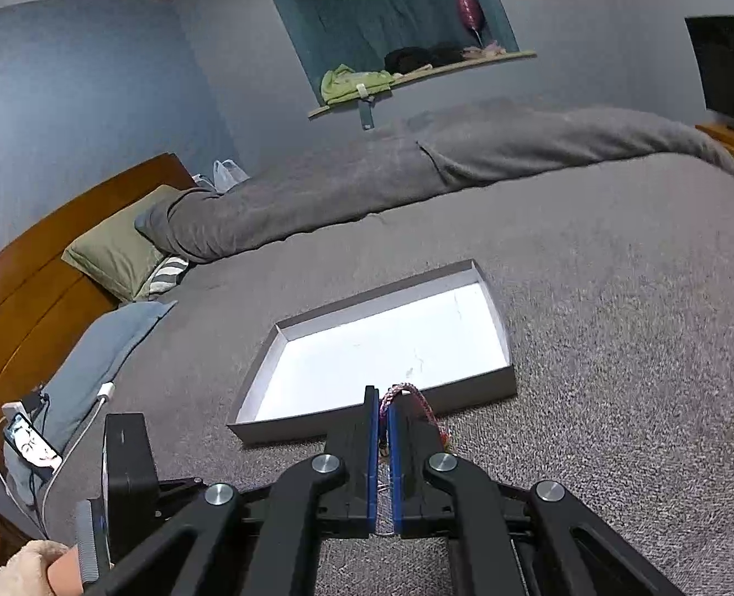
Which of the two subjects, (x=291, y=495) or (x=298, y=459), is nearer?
(x=291, y=495)

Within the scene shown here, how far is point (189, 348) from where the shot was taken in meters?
0.610

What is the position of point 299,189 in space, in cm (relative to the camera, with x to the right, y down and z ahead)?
(-20.8, -33.7, 100.0)

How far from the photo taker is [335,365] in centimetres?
39.6

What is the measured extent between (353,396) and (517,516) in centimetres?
28.6

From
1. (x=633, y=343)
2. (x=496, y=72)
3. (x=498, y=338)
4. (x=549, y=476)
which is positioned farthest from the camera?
(x=496, y=72)

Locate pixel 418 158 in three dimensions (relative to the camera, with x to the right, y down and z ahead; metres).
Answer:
(0.123, -0.342, 0.775)

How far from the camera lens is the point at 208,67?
1.992 m

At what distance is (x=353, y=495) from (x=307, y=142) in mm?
2517

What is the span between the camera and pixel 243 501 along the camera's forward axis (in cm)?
7.0

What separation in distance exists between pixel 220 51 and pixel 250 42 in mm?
274

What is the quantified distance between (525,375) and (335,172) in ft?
2.928

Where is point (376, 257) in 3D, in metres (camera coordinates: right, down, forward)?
(0.017, -0.072, 0.607)

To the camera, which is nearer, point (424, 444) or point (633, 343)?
point (424, 444)

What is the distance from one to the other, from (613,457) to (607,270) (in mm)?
241

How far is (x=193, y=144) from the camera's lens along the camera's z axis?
192.8 centimetres

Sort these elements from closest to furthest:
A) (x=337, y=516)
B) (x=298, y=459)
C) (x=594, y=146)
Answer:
(x=337, y=516)
(x=298, y=459)
(x=594, y=146)

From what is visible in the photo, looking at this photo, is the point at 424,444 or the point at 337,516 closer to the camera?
the point at 337,516

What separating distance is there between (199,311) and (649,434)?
0.856 meters

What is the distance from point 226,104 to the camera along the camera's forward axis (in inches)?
84.59

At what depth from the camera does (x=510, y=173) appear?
67.7 centimetres

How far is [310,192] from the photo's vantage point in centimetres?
92.0

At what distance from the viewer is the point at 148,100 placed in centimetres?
160.0
